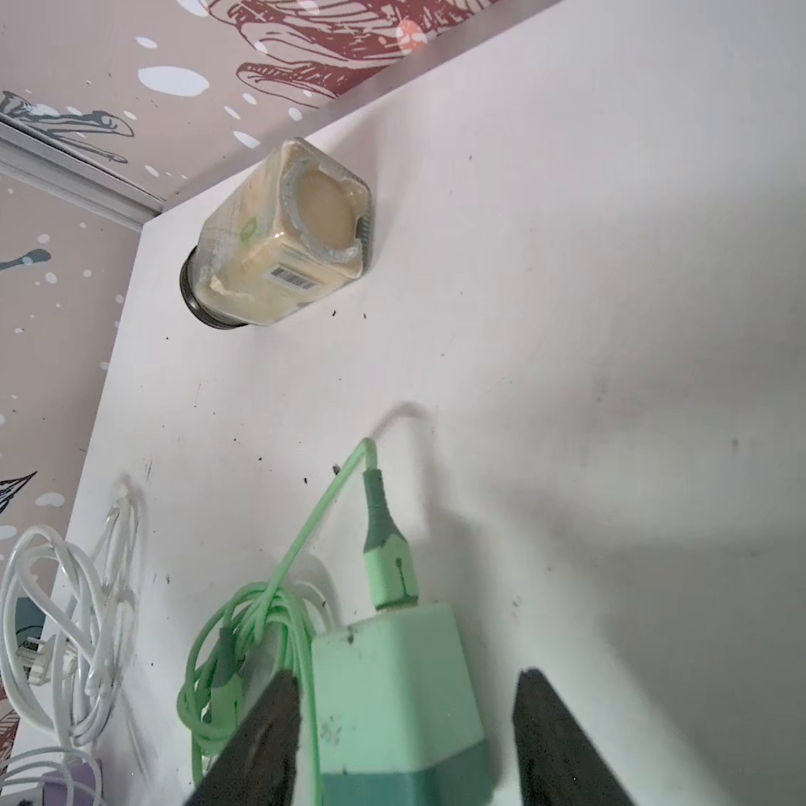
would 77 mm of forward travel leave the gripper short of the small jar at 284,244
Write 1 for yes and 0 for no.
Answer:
1
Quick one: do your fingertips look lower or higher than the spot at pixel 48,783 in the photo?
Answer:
higher
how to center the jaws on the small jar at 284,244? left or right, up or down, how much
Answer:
left: 44 mm, up: 62 mm
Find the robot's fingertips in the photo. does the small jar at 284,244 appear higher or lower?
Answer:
higher
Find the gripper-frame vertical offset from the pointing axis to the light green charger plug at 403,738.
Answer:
down: 22 mm
